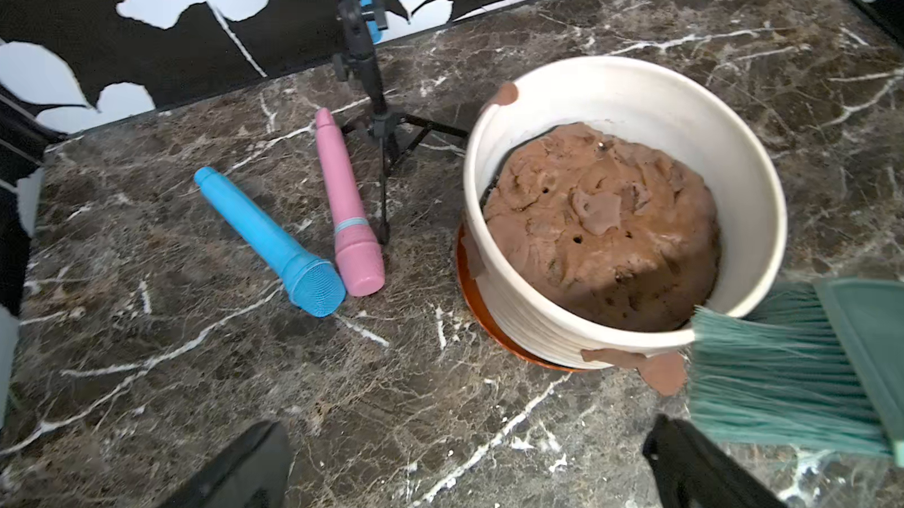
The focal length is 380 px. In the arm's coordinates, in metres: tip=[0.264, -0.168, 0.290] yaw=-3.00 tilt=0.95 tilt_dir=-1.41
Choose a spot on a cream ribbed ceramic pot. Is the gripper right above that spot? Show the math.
Cream ribbed ceramic pot: pixel (634, 99)
Going straight down, the gripper lands at: (478, 434)
Offset right in the picture ≈ 0.135 m
Offset up in the picture ≈ 0.229 m
Picture right, in the arm's axes = (cos(yaw), sin(yaw)) = (cos(-3.00), sin(-3.00)) = (-0.990, -0.141)
Picture up, in the arm's axes = (-sin(yaw), cos(yaw)) = (0.141, -0.990)
Move = offset right × picture right + offset up × picture up = 0.135 × (-0.990, -0.141) + 0.229 × (0.141, -0.990) = (-0.101, -0.246) m
Target = tip + move = (0.264, -0.168) + (-0.101, -0.246) = (0.163, -0.414) m
Length of the move = √((-0.101)² + (-0.246)²) = 0.266 m
Lined up (within 0.02 m)? 0.266 ≥ 0.02, so no
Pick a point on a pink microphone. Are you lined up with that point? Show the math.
Pink microphone: pixel (360, 261)
Going straight down, the gripper lands at: (478, 434)
Offset right in the picture ≈ -0.111 m
Offset up in the picture ≈ 0.140 m
Picture right, in the arm's axes = (cos(yaw), sin(yaw)) = (cos(-3.00), sin(-3.00)) = (-0.990, -0.141)
Picture up, in the arm's axes = (-sin(yaw), cos(yaw)) = (0.141, -0.990)
Move = offset right × picture right + offset up × picture up = -0.111 × (-0.990, -0.141) + 0.140 × (0.141, -0.990) = (0.130, -0.123) m
Target = tip + move = (0.264, -0.168) + (0.130, -0.123) = (0.394, -0.291) m
Length of the move = √(0.130² + (-0.123)²) = 0.179 m
Lined up (within 0.02 m)? 0.179 ≥ 0.02, so no
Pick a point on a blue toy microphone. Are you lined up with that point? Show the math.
Blue toy microphone: pixel (307, 273)
Going straight down, the gripper lands at: (478, 434)
Offset right in the picture ≈ -0.159 m
Offset up in the picture ≈ 0.129 m
Picture right, in the arm's axes = (cos(yaw), sin(yaw)) = (cos(-3.00), sin(-3.00)) = (-0.990, -0.141)
Picture up, in the arm's axes = (-sin(yaw), cos(yaw)) = (0.141, -0.990)
Move = offset right × picture right + offset up × picture up = -0.159 × (-0.990, -0.141) + 0.129 × (0.141, -0.990) = (0.176, -0.105) m
Target = tip + move = (0.264, -0.168) + (0.176, -0.105) = (0.440, -0.273) m
Length of the move = √(0.176² + (-0.105)²) = 0.205 m
Lined up (within 0.02 m)? 0.205 ≥ 0.02, so no
